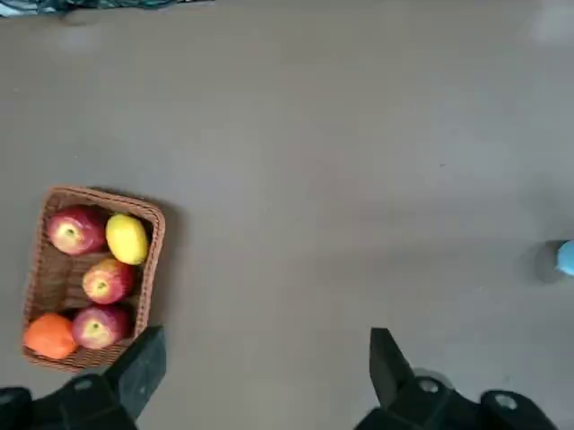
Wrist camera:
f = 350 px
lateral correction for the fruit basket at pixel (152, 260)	left
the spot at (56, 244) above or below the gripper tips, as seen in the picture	above
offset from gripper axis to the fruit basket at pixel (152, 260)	21 centimeters left; 6 centimeters down
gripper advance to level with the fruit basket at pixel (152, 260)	38 centimeters
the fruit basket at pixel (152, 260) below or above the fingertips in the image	above
